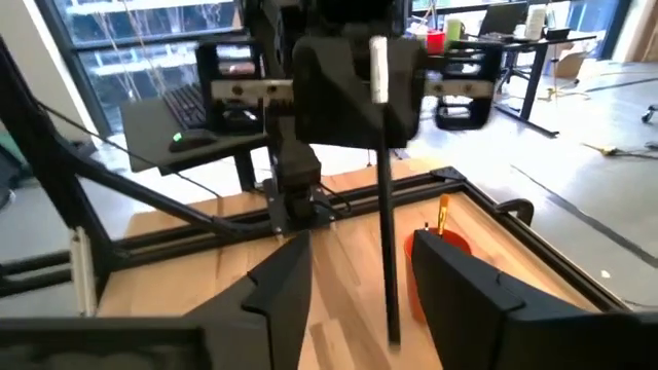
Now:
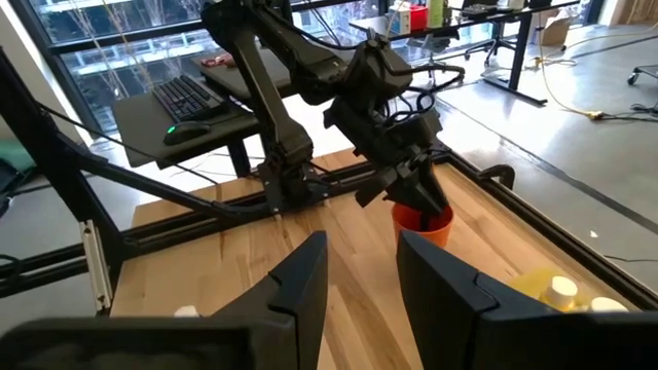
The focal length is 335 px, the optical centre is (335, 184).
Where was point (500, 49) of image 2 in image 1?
[512, 78]
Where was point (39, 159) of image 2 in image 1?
[31, 160]
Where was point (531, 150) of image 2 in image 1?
[541, 182]
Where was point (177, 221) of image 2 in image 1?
[173, 234]
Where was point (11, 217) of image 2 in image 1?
[11, 213]
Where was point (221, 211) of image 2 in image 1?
[220, 227]
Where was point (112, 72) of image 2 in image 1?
[127, 75]
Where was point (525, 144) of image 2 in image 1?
[536, 175]
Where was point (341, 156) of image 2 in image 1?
[351, 177]
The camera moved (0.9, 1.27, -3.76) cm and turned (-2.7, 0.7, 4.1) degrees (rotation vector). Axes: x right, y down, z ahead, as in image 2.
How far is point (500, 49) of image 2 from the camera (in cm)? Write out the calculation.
In image 1: (512, 78)
Lens distortion: small
With the camera's turn undone = (512, 78) rotated by (2.7, -0.7, -4.1) degrees = (501, 49)
Shift in x = 501 − 500 = 1 px, too small to triangulate
Depth by eye ≈ 386.1 cm
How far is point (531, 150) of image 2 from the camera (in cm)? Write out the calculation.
In image 1: (541, 182)
Lens distortion: small
With the camera's turn undone = (541, 182) rotated by (2.7, -0.7, -4.1) degrees = (535, 152)
Shift in x = 535 − 531 = 4 px, too small to triangulate
Depth by eye ≈ 234.8 cm
